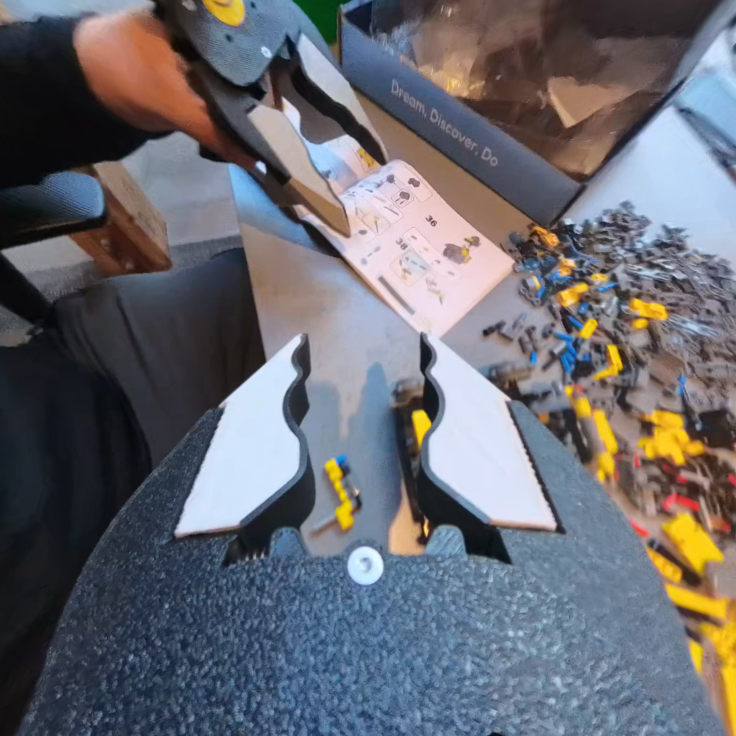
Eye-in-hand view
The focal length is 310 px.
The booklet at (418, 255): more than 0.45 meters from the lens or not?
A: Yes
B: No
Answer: B
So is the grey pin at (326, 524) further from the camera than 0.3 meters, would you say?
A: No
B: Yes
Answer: A
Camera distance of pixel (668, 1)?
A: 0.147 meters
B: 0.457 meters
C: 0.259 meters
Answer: C
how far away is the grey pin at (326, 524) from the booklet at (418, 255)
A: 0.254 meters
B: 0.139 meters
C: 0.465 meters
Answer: A
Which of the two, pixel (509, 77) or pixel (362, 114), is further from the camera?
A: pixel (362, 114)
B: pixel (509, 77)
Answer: B
